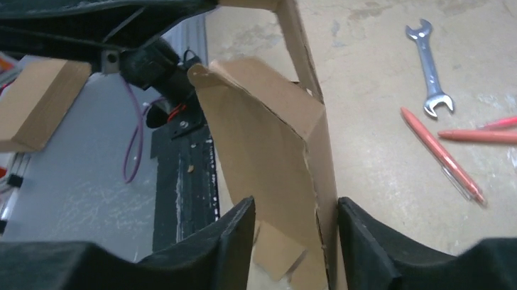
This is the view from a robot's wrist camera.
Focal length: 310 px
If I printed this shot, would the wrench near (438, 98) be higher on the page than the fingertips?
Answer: yes
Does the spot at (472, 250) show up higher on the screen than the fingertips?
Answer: no
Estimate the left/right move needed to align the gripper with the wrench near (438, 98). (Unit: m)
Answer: 0.171 metres right
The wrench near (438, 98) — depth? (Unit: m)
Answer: approx. 0.378 metres
